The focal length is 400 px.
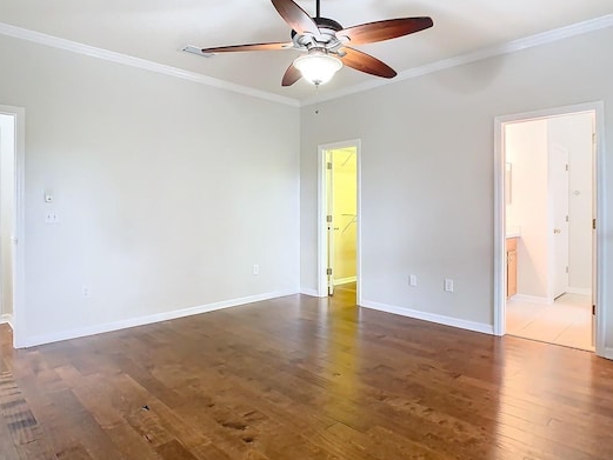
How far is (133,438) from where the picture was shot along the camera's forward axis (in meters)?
2.22

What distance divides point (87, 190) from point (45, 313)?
3.95 ft

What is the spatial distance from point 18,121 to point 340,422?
11.9 ft

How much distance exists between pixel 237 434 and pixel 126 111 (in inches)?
133

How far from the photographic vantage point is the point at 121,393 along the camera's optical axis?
276 centimetres

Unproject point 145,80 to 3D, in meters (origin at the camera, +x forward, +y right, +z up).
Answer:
(4.26, -1.72, 1.60)

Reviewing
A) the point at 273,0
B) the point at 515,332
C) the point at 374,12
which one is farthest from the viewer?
the point at 515,332

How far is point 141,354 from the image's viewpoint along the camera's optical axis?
3.48m

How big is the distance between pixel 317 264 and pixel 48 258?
10.4 ft

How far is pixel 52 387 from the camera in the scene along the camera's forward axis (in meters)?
2.85

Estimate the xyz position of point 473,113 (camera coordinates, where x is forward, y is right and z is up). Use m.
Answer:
(4.03, 1.69, 1.18)

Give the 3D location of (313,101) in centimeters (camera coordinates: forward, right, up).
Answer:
(559, 10, 180)

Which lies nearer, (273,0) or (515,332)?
(273,0)

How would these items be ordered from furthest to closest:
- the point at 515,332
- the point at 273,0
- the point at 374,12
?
the point at 515,332 → the point at 374,12 → the point at 273,0

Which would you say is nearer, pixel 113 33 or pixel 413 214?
pixel 113 33

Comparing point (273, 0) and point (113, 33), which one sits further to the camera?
point (113, 33)

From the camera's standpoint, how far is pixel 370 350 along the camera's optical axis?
3.56 metres

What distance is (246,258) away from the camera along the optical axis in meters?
5.27

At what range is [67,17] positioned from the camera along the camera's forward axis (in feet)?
10.5

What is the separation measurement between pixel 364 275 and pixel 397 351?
5.30 feet

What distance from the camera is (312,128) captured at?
5661mm

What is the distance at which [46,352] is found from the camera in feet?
11.6

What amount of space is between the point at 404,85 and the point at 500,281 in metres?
2.37
